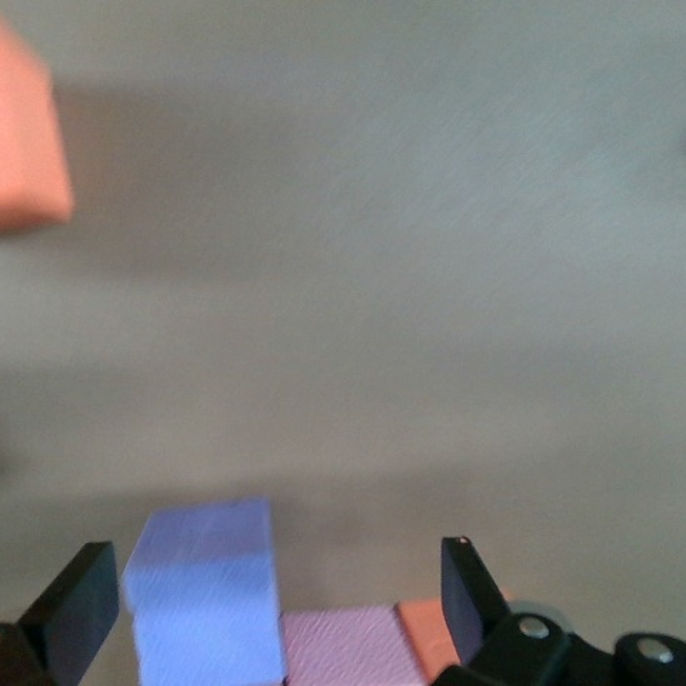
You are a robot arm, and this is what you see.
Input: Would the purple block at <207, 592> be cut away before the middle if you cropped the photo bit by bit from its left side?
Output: Yes
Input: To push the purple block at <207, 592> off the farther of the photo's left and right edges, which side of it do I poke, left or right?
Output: Left
